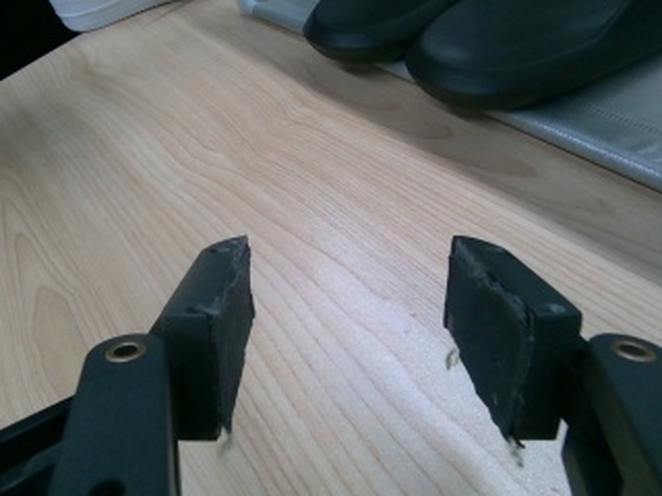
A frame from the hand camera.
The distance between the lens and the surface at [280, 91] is 30.8 cm.
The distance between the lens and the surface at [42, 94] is 39.8 cm.
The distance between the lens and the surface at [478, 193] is 21.6 cm.
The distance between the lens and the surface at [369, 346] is 18.2 cm.
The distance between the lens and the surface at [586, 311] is 17.1 cm.
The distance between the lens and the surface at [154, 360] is 6.6 cm.
